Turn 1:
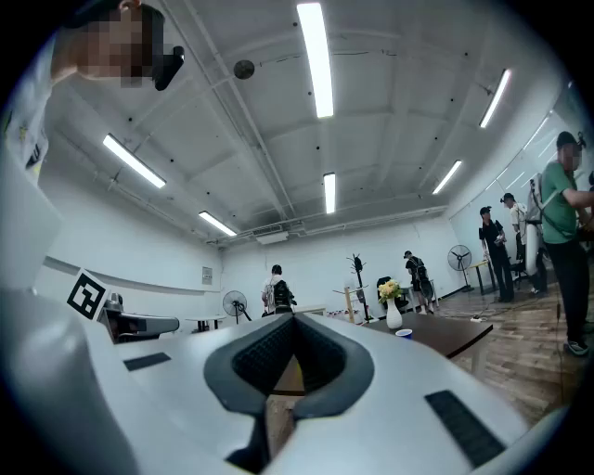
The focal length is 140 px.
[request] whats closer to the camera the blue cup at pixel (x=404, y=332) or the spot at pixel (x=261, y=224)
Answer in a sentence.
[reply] Of the blue cup at pixel (x=404, y=332) and the spot at pixel (x=261, y=224), the camera is closer to the blue cup at pixel (x=404, y=332).
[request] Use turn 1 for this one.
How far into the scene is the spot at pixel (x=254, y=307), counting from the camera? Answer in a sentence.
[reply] Seen from the camera, the spot at pixel (x=254, y=307) lies at a depth of 3.82 metres.
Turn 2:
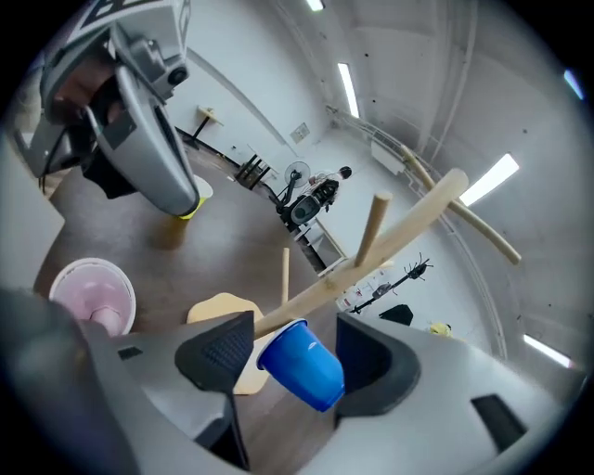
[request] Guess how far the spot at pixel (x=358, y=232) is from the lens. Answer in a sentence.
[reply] In this image, the depth of the spot at pixel (x=358, y=232) is roughly 3.08 metres.
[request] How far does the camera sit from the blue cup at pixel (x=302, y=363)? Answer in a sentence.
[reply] The distance from the camera to the blue cup at pixel (x=302, y=363) is 0.10 metres.
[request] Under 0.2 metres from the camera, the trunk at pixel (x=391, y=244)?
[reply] yes
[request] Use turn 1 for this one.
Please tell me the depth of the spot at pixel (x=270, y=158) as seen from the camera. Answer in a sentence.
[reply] Measured from the camera, the spot at pixel (x=270, y=158) is 2.22 metres away.
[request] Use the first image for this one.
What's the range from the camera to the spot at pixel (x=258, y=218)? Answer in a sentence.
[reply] Seen from the camera, the spot at pixel (x=258, y=218) lies at a depth of 3.98 metres.
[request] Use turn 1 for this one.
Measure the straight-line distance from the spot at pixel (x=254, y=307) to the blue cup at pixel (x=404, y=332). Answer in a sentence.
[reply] Measured in 3D, the distance from the spot at pixel (x=254, y=307) to the blue cup at pixel (x=404, y=332) is 4.06 metres.
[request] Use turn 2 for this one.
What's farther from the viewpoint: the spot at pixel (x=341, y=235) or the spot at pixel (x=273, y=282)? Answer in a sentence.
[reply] Of the spot at pixel (x=341, y=235) and the spot at pixel (x=273, y=282), the one sitting further away is the spot at pixel (x=341, y=235).
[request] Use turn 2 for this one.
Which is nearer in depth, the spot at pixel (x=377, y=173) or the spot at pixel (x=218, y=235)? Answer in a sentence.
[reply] The spot at pixel (x=377, y=173) and the spot at pixel (x=218, y=235) differ in depth, and the closer of them is the spot at pixel (x=218, y=235).
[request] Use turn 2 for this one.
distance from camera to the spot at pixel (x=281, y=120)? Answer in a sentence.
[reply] From the lens, the spot at pixel (x=281, y=120) is about 2.79 metres away.
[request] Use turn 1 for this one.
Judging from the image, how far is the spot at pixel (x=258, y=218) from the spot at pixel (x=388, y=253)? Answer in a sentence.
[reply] The real-world distance between the spot at pixel (x=258, y=218) and the spot at pixel (x=388, y=253) is approximately 3.89 metres.
